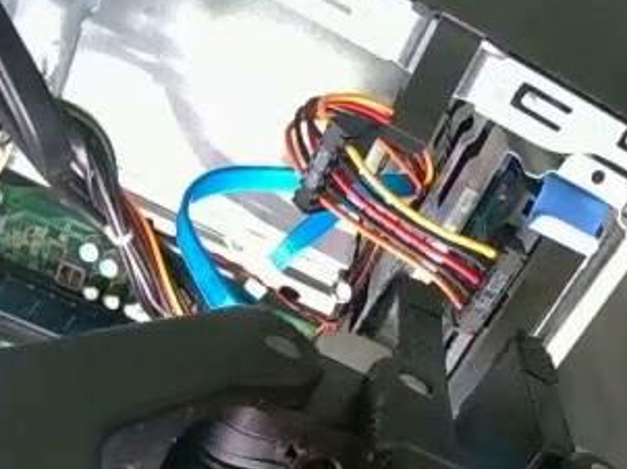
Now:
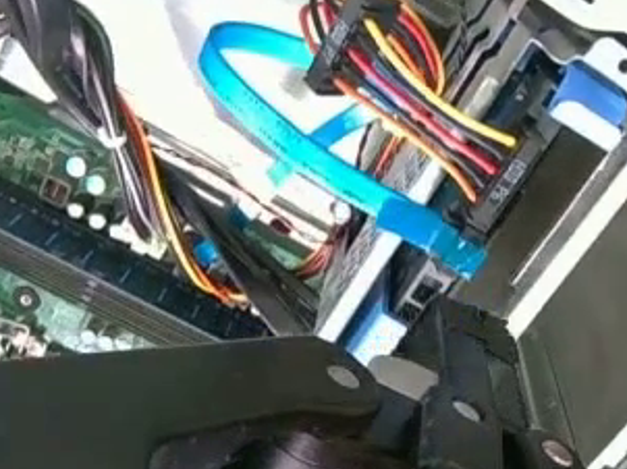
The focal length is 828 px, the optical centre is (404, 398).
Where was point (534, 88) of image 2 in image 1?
[514, 192]
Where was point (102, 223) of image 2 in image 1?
[117, 303]
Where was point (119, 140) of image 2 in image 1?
[125, 237]
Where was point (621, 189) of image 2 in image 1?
[604, 286]
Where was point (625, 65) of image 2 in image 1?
[598, 176]
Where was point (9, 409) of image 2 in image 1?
on the gripper
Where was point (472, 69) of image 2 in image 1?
[457, 164]
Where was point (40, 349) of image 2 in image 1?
hidden
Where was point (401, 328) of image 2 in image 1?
hidden
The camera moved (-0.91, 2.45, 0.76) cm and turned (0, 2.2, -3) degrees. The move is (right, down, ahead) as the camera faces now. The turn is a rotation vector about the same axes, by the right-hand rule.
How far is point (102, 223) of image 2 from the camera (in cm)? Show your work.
In image 1: (117, 303)
Lens distortion: small
Without the rotation = (117, 303) rotated by (0, -2.2, 3) degrees = (86, 286)
Parallax in y = 286 - 223 = 63 px
Pixels from centre = 286 - 398 = -112 px
Depth = (focal length * move down - pixels from centre * move ahead) / parallax = (828 * 2.45 - (-112) * 0.76) / 63 = (2028.6 - (-85.12)) / 63 = 2113.72 / 63 = 33.6 cm
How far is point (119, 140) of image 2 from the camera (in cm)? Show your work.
In image 1: (125, 237)
Lens distortion: small
Without the rotation = (125, 237) rotated by (0, -2.2, 3) degrees = (98, 219)
Parallax in y = 219 - 140 = 79 px
Pixels from centre = 219 - 398 = -179 px
Depth = (focal length * move down - pixels from centre * move ahead) / parallax = (828 * 2.45 - (-179) * 0.76) / 79 = (2028.6 - (-136.04)) / 79 = 2164.64 / 79 = 27.4 cm
